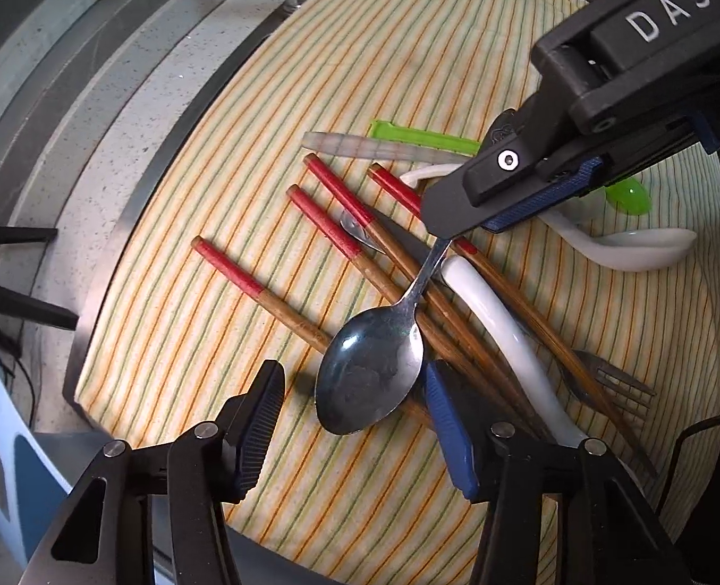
distance from camera to the surface at (139, 244) (centimetres): 14.3
lens-to-surface at (532, 242) distance (centimetres): 13.6
farther of the surface at (447, 340) and the surface at (465, 47): surface at (465, 47)
the surface at (233, 512) depth (centimetres): 11.7
